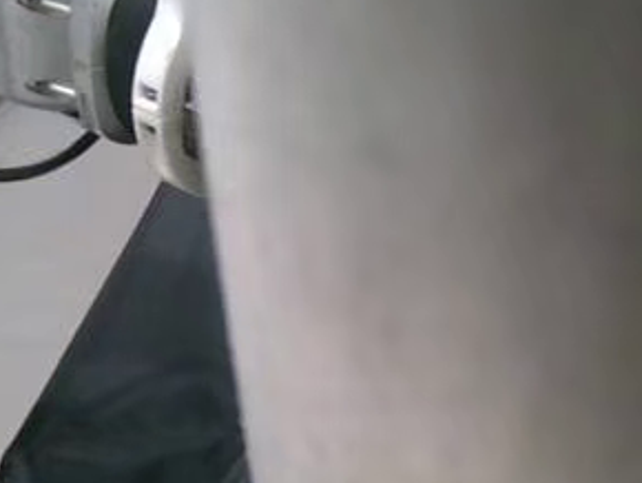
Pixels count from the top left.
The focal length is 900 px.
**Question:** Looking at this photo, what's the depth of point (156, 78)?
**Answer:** 26.4 centimetres

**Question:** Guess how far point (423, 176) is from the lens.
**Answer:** 4.6 centimetres

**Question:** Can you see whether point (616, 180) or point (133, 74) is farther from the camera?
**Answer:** point (133, 74)

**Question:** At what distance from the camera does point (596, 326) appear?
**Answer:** 4.5 centimetres

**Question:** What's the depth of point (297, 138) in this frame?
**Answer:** 5.0 centimetres

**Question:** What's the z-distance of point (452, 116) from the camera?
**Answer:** 4.5 centimetres

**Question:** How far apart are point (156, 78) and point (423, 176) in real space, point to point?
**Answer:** 22.7 centimetres

